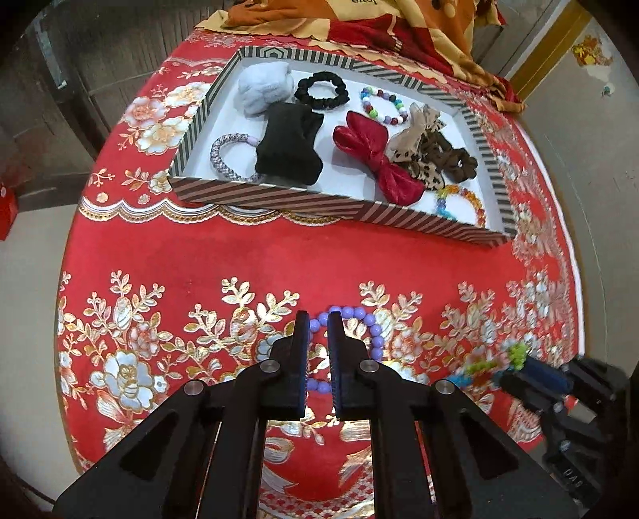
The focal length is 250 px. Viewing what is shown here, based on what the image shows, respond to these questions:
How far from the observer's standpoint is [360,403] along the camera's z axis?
0.223ft

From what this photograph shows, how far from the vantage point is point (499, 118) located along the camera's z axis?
35.4 centimetres

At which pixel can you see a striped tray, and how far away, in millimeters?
(279, 201), 175 millimeters

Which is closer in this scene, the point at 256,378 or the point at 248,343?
the point at 256,378

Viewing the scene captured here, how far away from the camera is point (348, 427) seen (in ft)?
0.507

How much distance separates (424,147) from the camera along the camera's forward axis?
0.222 m

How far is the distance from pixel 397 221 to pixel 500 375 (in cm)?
14.3

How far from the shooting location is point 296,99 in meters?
0.229

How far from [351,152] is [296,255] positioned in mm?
99

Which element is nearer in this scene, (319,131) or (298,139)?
(298,139)

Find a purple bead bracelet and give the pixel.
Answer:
[373, 335]

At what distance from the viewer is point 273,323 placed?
0.169 m

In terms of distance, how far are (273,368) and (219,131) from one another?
0.224 metres

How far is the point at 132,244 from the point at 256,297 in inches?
4.62

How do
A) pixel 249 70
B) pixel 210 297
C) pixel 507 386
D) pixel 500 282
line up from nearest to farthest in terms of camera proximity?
pixel 507 386
pixel 210 297
pixel 249 70
pixel 500 282

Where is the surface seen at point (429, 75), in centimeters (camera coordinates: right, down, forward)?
(21.8, -35.7, 33.5)

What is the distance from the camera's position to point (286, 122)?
17.5 centimetres

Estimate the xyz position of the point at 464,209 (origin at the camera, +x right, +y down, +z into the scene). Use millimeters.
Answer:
(163, -57, 232)

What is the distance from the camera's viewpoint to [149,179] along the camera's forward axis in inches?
7.15
